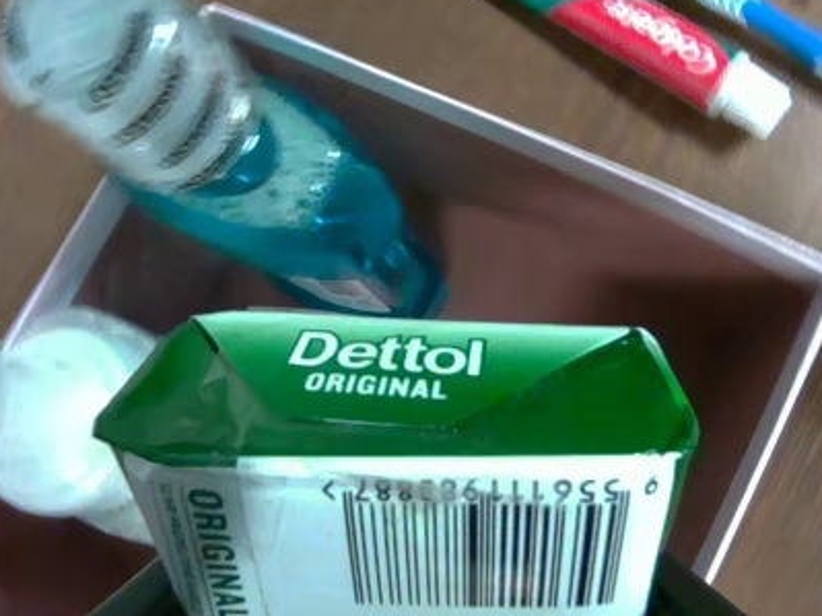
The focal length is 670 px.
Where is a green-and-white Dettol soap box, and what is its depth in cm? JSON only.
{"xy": [406, 476], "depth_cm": 5.5}
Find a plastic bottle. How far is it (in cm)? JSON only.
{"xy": [237, 161], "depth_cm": 13.0}
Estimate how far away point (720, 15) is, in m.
0.268
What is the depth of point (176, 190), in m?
0.131
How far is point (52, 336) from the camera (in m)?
0.184
